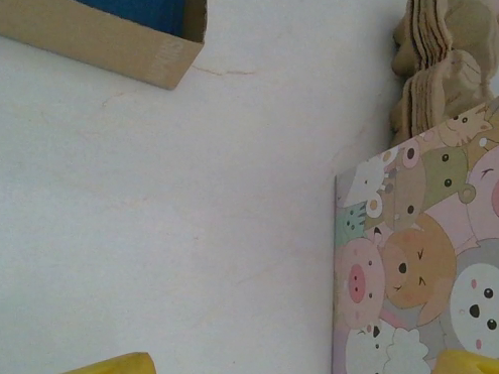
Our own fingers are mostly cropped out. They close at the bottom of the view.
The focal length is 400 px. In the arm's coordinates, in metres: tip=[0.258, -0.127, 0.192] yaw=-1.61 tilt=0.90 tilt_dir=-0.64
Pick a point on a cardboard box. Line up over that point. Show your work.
Cardboard box: at (30, 13)
Spot straight below the gripper: (121, 347)
Gap right in the picture ≈ -0.070 m
Gap up in the picture ≈ 0.172 m
Picture right, in the arm's axes = (cos(yaw), sin(yaw)) = (cos(-1.61), sin(-1.61)) = (-0.039, -0.999)
Picture up, in the arm's axes = (-sin(yaw), cos(yaw)) = (0.999, -0.039)
Move = gap right * picture right + gap up * picture up = -0.070 * (-0.039, -0.999) + 0.172 * (0.999, -0.039) = (0.175, 0.063) m
Goal = tip + move = (0.258, -0.127) + (0.175, 0.063) = (0.433, -0.064) m
Distance to move = sqrt(0.175^2 + 0.063^2) = 0.186 m
Lined up before moving (within 0.02 m)? 0.186 >= 0.02, so no
